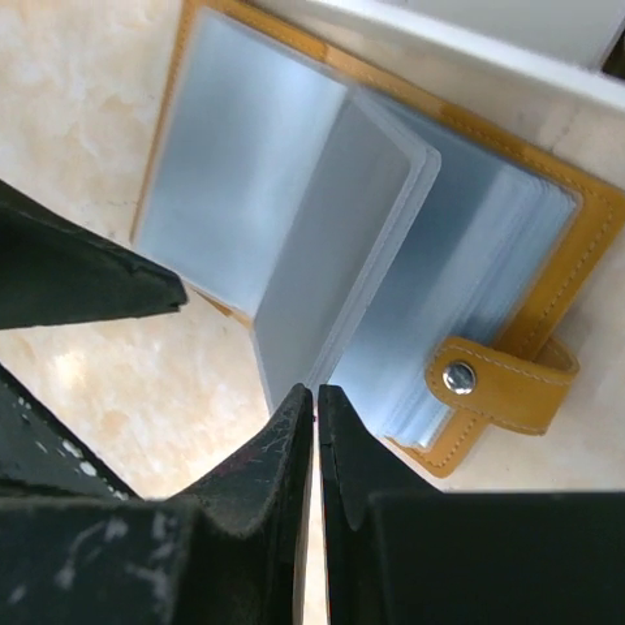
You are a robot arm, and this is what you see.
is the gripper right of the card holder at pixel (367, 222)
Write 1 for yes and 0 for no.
0
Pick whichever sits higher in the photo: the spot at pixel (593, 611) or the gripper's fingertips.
The gripper's fingertips are higher in the photo.
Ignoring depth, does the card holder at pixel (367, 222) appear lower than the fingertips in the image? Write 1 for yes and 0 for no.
0.
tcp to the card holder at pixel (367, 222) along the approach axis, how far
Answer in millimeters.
25 mm ahead.
